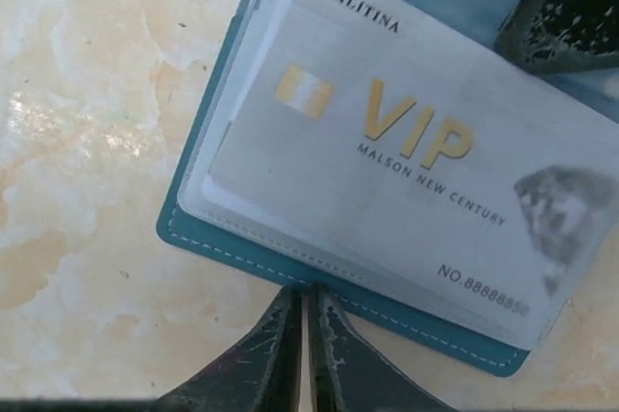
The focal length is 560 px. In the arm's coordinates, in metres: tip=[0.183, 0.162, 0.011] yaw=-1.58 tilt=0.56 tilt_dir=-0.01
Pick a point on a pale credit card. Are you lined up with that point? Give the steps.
Pale credit card: at (423, 158)
Where the gripper would land: (304, 293)
Gap right in the picture ≈ 0.027 m
Gap up in the picture ≈ 0.040 m
Picture right, in the arm's axes = (cos(yaw), sin(yaw)) = (cos(-1.58), sin(-1.58)) = (-0.009, -1.000)
Picture up, in the arm's axes = (-sin(yaw), cos(yaw)) = (1.000, -0.009)
Move = gap right × picture right + gap up × picture up = 0.027 × (-0.009, -1.000) + 0.040 × (1.000, -0.009) = (0.040, -0.027) m
Goal = tip + move = (0.183, 0.162) + (0.040, -0.027) = (0.223, 0.135) m
Distance to move = √(0.040² + (-0.027)²) = 0.048 m
Lined up (within 0.02 m)? 0.048 ≥ 0.02, so no
